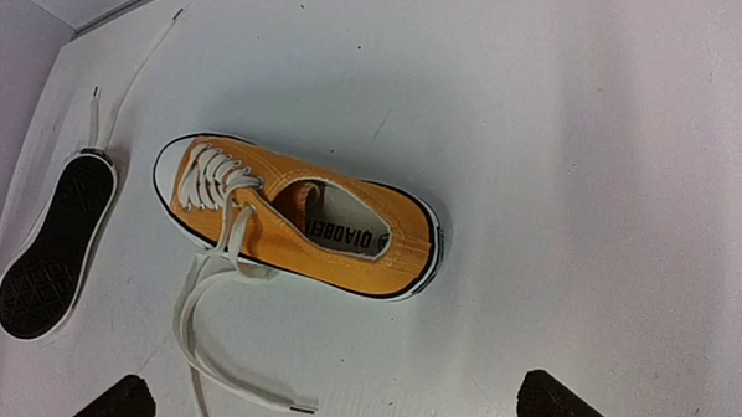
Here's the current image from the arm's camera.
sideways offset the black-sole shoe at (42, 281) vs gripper left by 322 mm
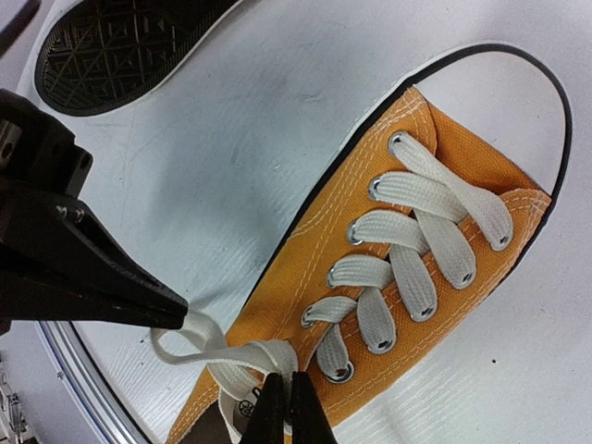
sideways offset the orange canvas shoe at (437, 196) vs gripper right by 43 mm
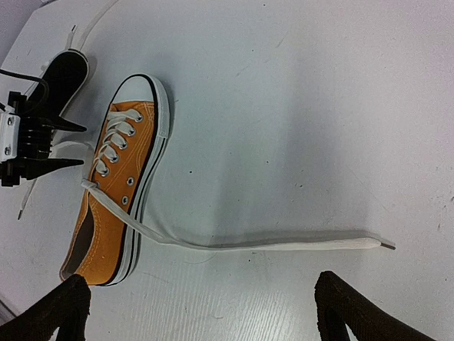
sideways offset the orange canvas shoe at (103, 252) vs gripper left by 96 mm
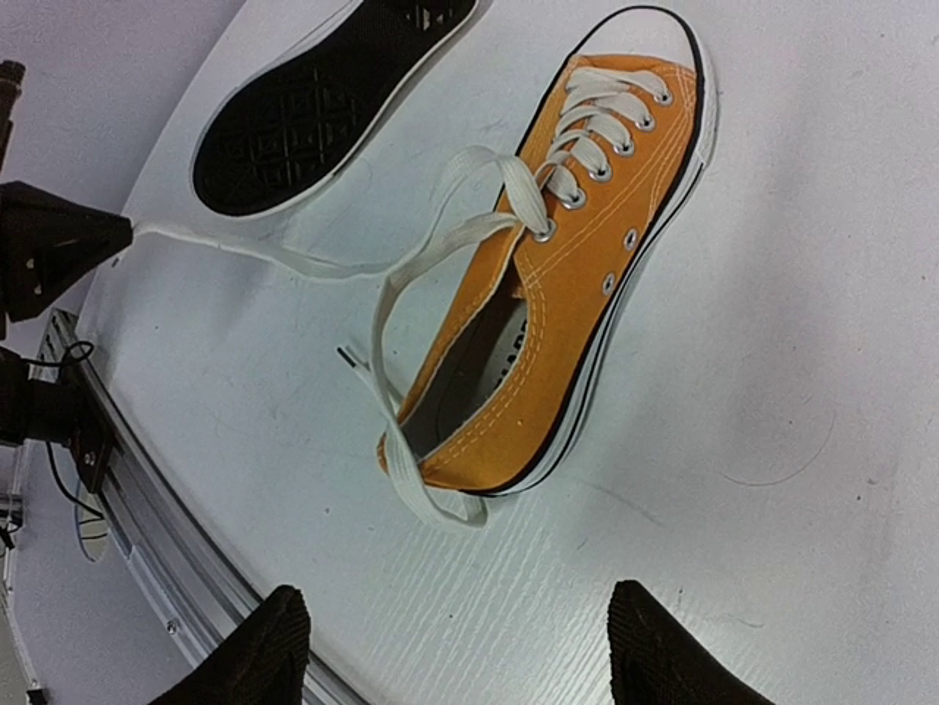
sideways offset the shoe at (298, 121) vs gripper left by 104 mm
